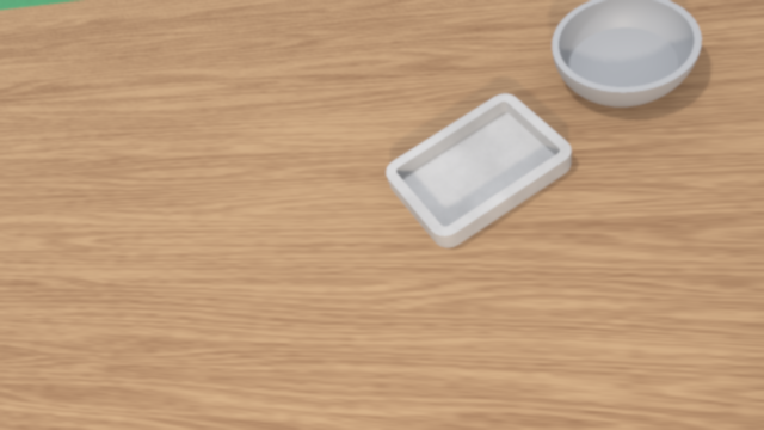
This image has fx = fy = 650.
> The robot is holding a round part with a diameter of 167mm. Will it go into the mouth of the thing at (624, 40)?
Nope.
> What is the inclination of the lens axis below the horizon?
54°.
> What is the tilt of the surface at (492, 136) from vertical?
90°.
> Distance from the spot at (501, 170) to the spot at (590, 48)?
127mm.
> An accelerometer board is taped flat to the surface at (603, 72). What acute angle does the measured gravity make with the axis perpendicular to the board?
0°.
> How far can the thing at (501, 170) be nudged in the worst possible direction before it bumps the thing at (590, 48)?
33mm.
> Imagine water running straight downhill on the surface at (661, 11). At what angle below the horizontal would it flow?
80°.
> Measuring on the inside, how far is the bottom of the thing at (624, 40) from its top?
22mm.
